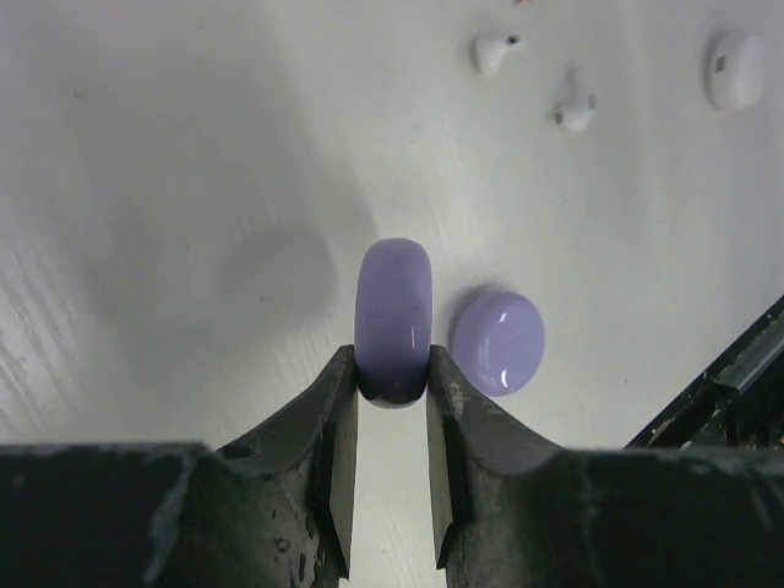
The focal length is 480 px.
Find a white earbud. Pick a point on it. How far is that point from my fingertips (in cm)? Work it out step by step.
Where the fingertips would meet: pixel (391, 354), depth ≈ 14.9 cm
White earbud: pixel (491, 49), depth ≈ 20.2 cm
Forward = object depth - fingertip depth = 20.2 - 14.9 = 5.3 cm
Right of the fingertips ≈ 4.2 cm
Down from the fingertips ≈ -12.3 cm
Distance = √(forward² + right² + down²) = √(5.3² + 4.2² + (-12.3)²) = 14.0 cm
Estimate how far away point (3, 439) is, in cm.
13.5
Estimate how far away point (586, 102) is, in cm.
23.5
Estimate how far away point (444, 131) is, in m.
0.204
